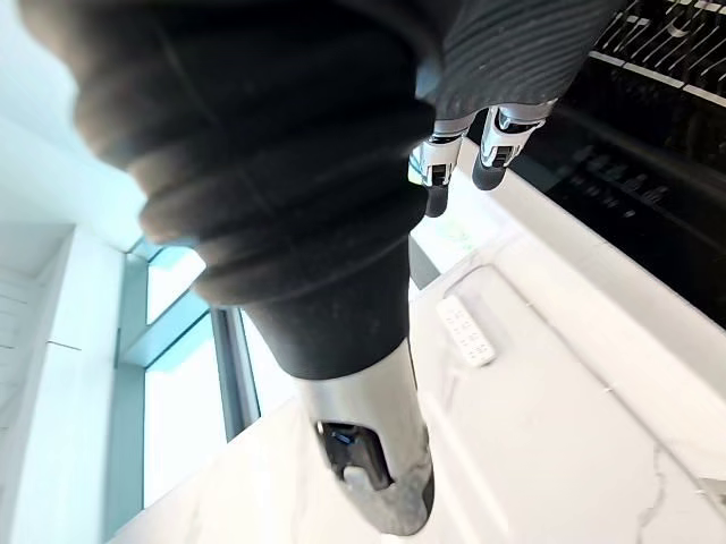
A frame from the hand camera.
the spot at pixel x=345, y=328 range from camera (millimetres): 63
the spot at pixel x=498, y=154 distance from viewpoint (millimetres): 167
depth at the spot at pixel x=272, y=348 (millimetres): 71
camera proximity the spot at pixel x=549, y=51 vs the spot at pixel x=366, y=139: spot at pixel x=366, y=139
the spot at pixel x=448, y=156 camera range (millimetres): 154
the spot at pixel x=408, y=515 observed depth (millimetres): 78
